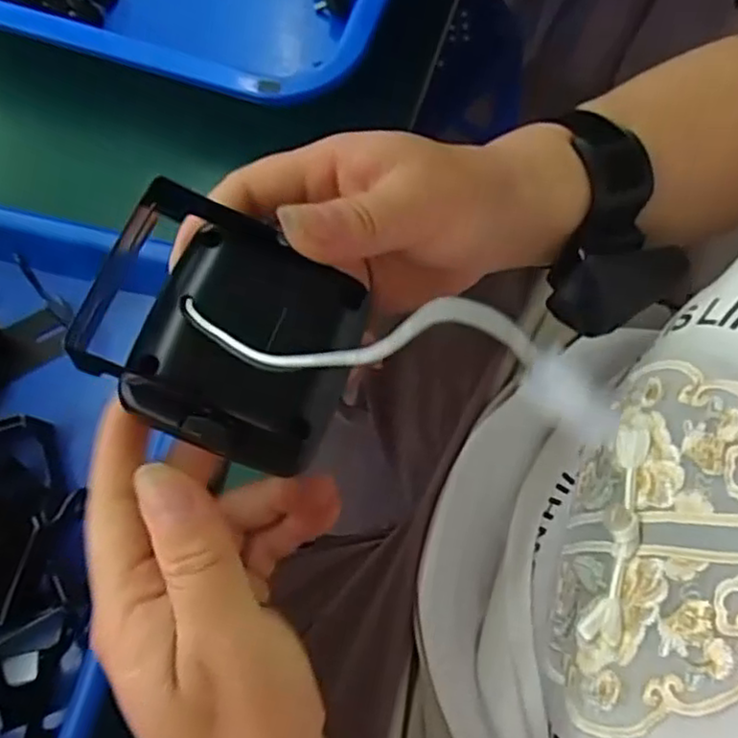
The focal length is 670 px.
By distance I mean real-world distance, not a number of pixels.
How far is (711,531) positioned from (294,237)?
0.540 feet

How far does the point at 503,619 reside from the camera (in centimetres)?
33.1

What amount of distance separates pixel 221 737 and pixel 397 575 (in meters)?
0.307

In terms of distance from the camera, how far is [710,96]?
310 mm

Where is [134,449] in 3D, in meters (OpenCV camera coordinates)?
(-0.075, 0.026, 0.217)

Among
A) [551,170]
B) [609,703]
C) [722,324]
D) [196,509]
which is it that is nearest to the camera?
[196,509]

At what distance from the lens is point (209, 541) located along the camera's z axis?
19.1 cm

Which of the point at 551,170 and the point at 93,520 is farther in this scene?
the point at 551,170

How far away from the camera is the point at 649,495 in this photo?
0.244 metres

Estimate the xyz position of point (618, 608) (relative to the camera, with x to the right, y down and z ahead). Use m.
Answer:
(0.085, 0.082, 0.230)

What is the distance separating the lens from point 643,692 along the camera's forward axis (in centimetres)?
20.9

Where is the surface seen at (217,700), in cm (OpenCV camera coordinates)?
(-4.1, 8.9, 18.1)

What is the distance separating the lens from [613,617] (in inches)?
8.95

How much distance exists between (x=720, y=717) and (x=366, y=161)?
0.207m

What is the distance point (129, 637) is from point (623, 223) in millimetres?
260

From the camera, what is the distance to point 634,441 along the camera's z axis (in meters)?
0.252

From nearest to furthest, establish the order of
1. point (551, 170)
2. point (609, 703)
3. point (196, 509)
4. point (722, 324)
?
point (196, 509) < point (609, 703) < point (722, 324) < point (551, 170)

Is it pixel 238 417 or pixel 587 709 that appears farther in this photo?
pixel 587 709

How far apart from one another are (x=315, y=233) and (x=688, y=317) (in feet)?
0.517

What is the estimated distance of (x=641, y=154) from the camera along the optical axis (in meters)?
0.293

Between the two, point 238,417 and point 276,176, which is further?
point 276,176

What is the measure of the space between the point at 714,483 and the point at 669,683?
6.5 centimetres

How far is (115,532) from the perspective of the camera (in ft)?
0.673
